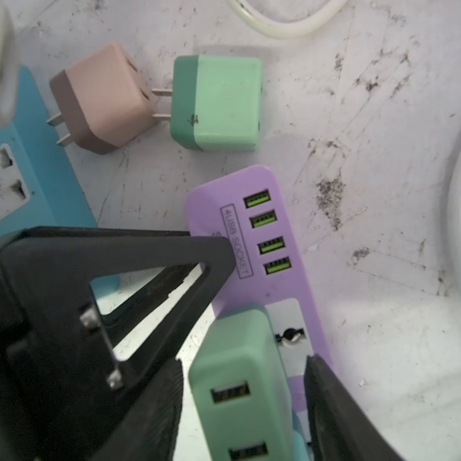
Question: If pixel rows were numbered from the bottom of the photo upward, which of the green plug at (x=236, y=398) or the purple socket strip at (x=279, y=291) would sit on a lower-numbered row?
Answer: the green plug

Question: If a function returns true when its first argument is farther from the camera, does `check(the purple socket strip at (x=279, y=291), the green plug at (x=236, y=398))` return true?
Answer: yes

